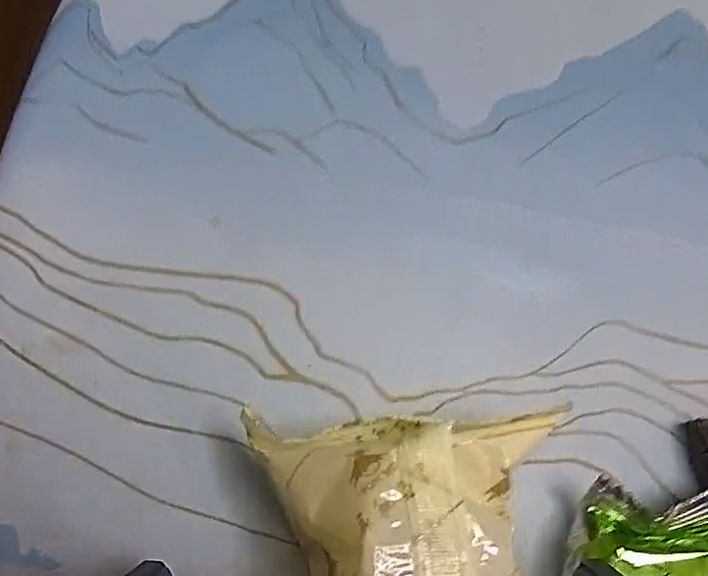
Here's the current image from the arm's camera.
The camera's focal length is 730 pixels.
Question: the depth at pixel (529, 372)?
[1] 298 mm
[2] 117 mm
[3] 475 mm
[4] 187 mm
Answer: [4]

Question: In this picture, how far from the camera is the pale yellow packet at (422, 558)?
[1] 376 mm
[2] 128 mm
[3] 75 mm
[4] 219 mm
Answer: [2]

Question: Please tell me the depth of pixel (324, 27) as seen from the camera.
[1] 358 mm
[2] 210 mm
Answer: [2]

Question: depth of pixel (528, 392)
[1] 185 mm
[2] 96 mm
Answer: [1]

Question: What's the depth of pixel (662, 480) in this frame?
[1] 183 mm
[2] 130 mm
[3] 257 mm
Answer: [1]

